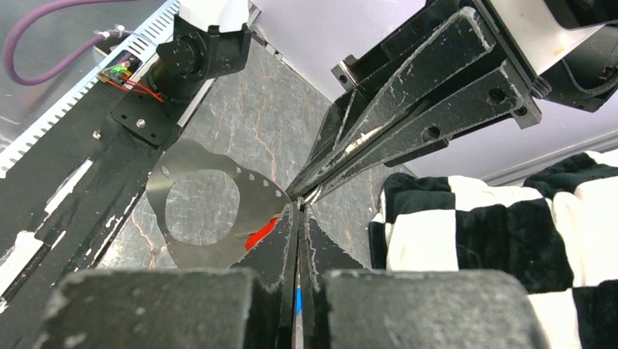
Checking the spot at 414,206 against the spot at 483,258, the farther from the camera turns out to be the spot at 414,206.
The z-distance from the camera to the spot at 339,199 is 63 cm.
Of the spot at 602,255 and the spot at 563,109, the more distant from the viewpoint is the spot at 563,109.
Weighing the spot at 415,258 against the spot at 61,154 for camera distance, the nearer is the spot at 61,154.
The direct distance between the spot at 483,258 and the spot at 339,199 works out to 25 cm.
